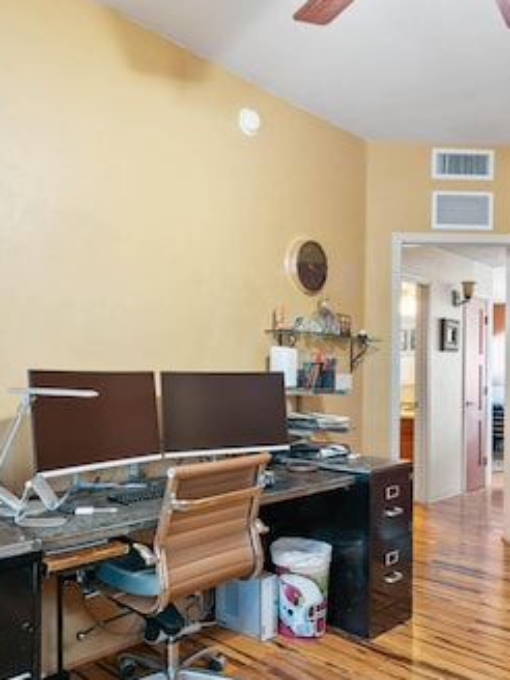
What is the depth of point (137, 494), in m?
2.312
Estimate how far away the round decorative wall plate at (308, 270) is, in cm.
358.4
